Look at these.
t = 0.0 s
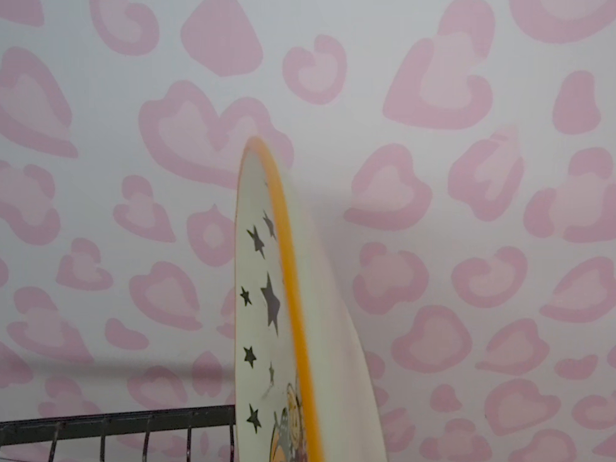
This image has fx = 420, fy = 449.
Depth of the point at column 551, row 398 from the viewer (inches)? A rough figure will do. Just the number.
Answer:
14
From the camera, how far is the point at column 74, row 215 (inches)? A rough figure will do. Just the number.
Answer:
14
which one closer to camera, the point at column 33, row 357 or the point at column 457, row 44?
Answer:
point at column 457, row 44
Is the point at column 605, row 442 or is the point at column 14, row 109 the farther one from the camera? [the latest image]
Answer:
point at column 605, row 442
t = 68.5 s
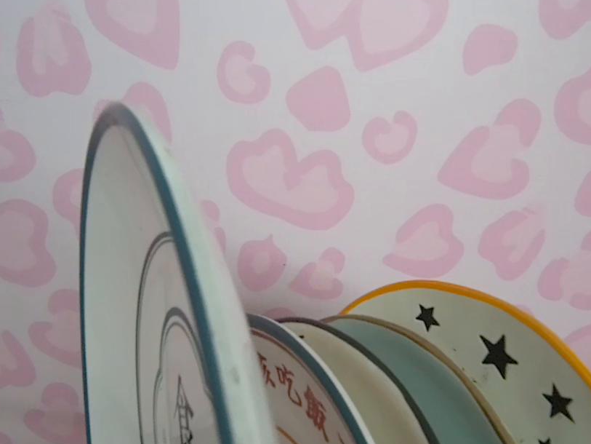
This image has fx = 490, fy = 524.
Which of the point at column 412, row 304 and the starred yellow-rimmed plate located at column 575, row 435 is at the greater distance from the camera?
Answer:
point at column 412, row 304
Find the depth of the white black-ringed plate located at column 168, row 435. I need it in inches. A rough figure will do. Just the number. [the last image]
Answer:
6
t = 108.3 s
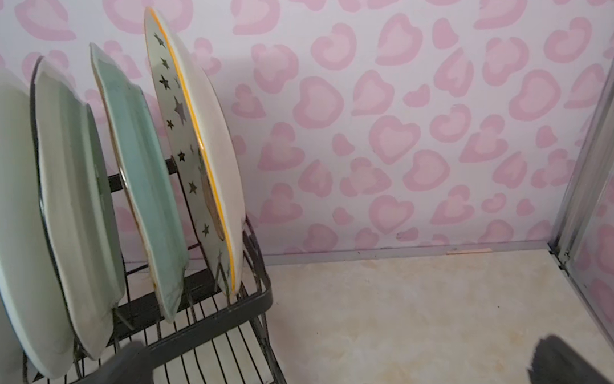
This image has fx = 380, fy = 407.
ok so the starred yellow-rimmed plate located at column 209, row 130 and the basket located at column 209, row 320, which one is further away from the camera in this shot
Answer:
basket
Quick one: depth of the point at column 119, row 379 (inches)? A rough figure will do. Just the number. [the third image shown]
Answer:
4
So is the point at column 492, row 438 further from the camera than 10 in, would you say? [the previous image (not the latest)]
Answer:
Nope
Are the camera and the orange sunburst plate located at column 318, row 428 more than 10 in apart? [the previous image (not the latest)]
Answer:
Nope
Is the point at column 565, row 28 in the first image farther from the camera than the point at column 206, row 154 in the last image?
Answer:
Yep
